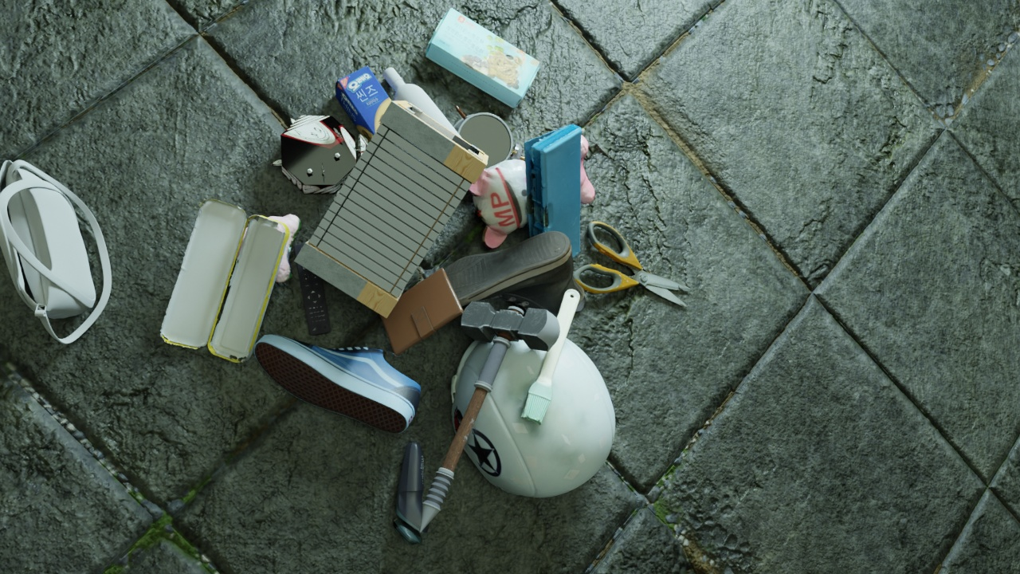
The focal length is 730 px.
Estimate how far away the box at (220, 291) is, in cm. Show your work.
Edge pixels: (237, 206), (191, 349)
Real size across the line of sight ~ 20.7 cm
Apparent size = sqrt((237 - 191)**2 + (349 - 206)**2) = 150 px
Depth = focal length * real size / apparent size = 730 * 20.7 / 150 = 100.7 cm
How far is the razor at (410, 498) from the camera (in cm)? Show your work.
Edge pixels: (413, 441), (407, 541)
Real size across the line of sight ~ 14.4 cm
Apparent size = sqrt((413 - 407)**2 + (541 - 441)**2) = 100 px
Depth = focal length * real size / apparent size = 730 * 14.4 / 100 = 105.1 cm
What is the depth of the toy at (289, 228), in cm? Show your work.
Edge pixels: (274, 215), (284, 281)
Real size across the line of sight ~ 9.6 cm
Apparent size = sqrt((284 - 274)**2 + (281 - 215)**2) = 67 px
Depth = focal length * real size / apparent size = 730 * 9.6 / 67 = 104.6 cm
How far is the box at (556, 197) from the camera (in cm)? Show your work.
Edge pixels: (575, 125), (573, 255)
Real size across the line of sight ~ 19.9 cm
Apparent size = sqrt((575 - 573)**2 + (255 - 125)**2) = 130 px
Depth = focal length * real size / apparent size = 730 * 19.9 / 130 = 111.7 cm
